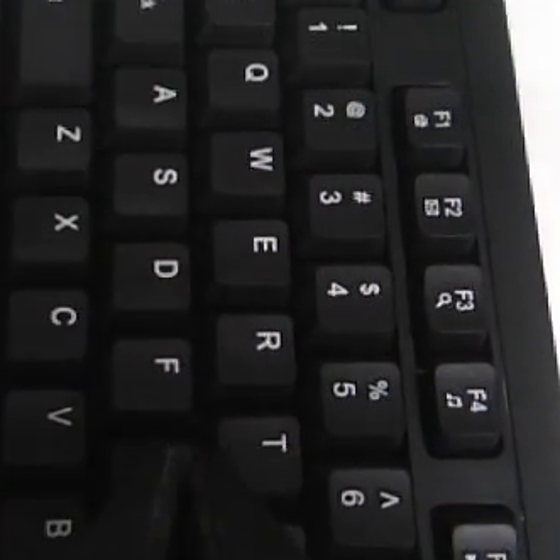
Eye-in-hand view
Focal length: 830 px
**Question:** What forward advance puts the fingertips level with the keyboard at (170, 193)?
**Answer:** roughly 0.058 m

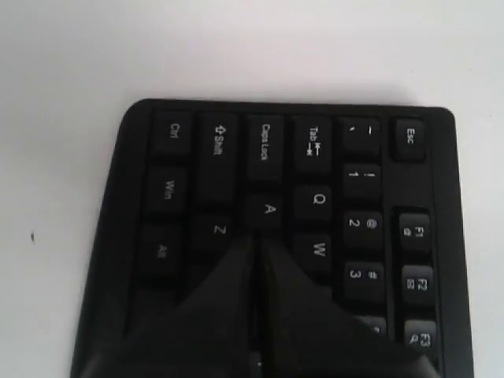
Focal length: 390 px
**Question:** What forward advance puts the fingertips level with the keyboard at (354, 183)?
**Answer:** roughly 0.038 m

